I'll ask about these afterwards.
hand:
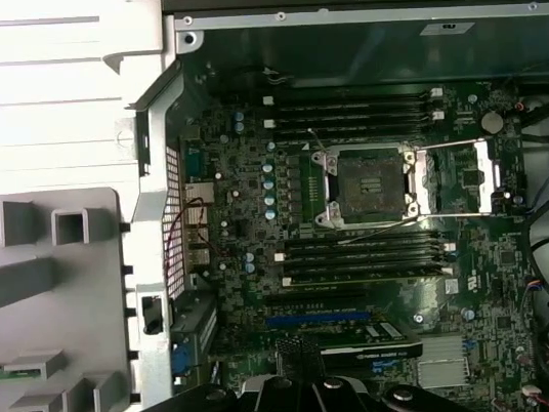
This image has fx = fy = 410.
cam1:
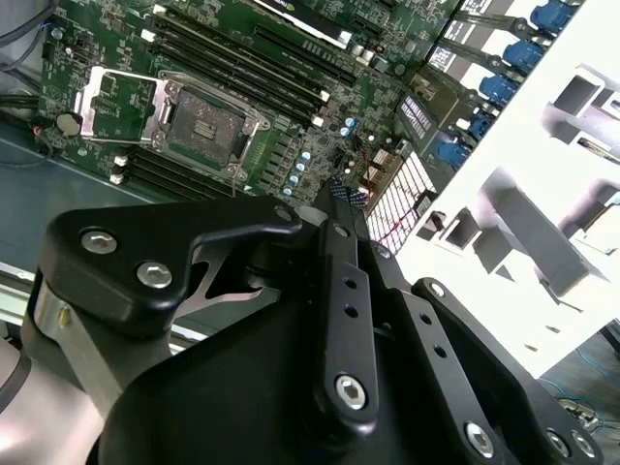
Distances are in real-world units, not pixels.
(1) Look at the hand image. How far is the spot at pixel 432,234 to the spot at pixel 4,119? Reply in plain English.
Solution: Somewhere around 411mm.
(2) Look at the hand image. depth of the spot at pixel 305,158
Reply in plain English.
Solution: 362mm from the camera.
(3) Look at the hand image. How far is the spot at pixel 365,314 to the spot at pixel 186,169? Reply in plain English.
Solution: Somewhere around 200mm.
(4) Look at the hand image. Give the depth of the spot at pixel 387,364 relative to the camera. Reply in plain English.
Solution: It's roughly 361mm from the lens.
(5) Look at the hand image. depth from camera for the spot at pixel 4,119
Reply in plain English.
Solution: I'd say 379mm.
